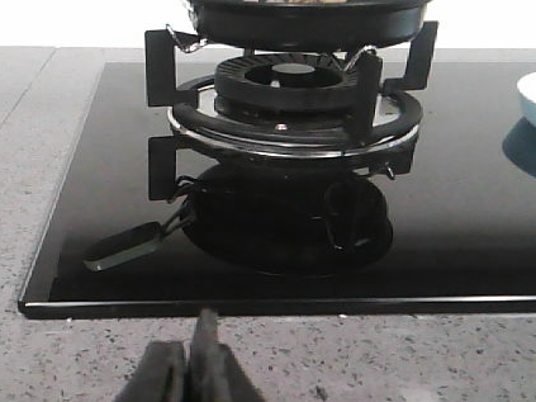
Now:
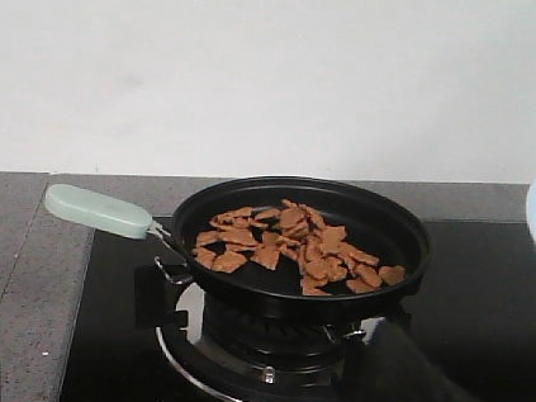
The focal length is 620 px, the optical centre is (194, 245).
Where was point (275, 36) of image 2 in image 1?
out of view
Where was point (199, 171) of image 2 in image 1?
hidden
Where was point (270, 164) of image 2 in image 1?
hidden
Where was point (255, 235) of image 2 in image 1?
hidden
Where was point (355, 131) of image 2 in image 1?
out of view
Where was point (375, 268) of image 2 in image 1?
hidden
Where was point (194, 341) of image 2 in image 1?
[206, 114]
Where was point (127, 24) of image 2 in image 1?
out of view
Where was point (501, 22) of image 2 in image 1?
out of view
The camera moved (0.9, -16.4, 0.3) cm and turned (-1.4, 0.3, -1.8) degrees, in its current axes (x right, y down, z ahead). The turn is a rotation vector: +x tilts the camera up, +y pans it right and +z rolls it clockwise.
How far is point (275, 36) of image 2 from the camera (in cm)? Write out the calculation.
Match in image 1: out of view, so can't triangulate
Depth by eye ≈ 61.3 cm
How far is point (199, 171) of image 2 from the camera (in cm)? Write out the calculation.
Match in image 1: hidden, so can't triangulate
Depth by eye ≈ 68.9 cm
